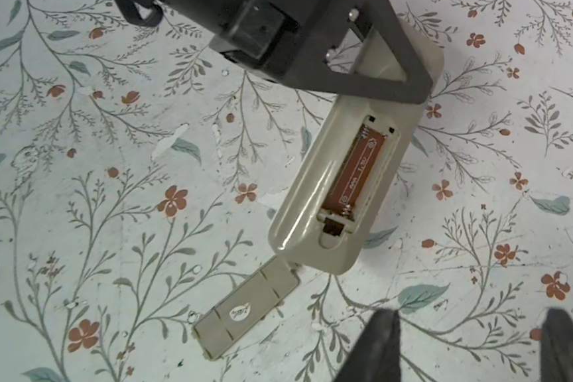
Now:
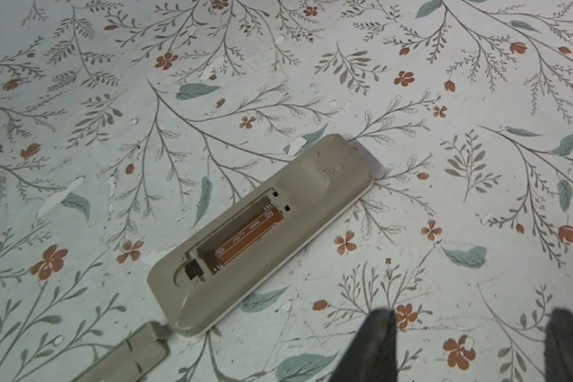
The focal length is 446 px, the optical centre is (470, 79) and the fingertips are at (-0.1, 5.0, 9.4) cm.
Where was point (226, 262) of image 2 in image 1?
[344, 205]
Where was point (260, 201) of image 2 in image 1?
[358, 152]
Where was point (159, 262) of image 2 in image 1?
[275, 205]
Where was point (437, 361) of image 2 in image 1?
[537, 292]
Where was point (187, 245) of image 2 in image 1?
[298, 190]
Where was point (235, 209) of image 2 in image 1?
[336, 159]
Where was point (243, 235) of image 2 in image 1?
[350, 182]
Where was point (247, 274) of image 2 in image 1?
[357, 216]
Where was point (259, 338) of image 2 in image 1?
[378, 270]
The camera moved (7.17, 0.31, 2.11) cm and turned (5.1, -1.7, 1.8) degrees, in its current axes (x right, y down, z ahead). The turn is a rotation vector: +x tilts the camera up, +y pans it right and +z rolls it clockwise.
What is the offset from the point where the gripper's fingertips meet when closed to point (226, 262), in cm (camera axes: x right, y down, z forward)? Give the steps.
Same point in image 1: (344, 205)
Lens distortion: small
Without the rotation = (344, 205) rotated by (-5.1, 1.7, -1.8) degrees = (359, 252)
Parallax in x = 359 - 226 = 133 px
Pixels from centre = 359 - 470 = -111 px
Depth = (focal length * move right - pixels from centre * move ahead) / parallax = (446 * 7.17 - (-111) * 2.11) / 133 = (3197.82 - (-234.21)) / 133 = 3432.03 / 133 = 25.8 cm
Right of the camera ≈ -14.1 cm
Down from the camera ≈ 9.9 cm
Offset = (right, down, depth) - fingertips = (-14.1, 9.9, 25.8) - (-0.1, 5.0, 9.4) = (-14.0, 4.9, 16.4) cm
Between the fingers? no
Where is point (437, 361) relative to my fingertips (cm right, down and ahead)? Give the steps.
Same point in image 1: (537, 292)
Lens distortion: small
Without the rotation = (537, 292) rotated by (-5.1, 1.7, -1.8) degrees = (562, 342)
Parallax in x = 562 - 437 = 125 px
Pixels from centre = 562 - 470 = 92 px
Depth = (focal length * move right - pixels from centre * move ahead) / parallax = (446 * 7.17 - 92 * 2.11) / 125 = (3197.82 - 194.12) / 125 = 3003.7 / 125 = 24.0 cm
Right of the camera ≈ -1.8 cm
Down from the camera ≈ 14.2 cm
Offset = (right, down, depth) - fingertips = (-1.8, 14.2, 24.0) - (-0.1, 5.0, 9.4) = (-1.7, 9.2, 14.6) cm
Between the fingers? no
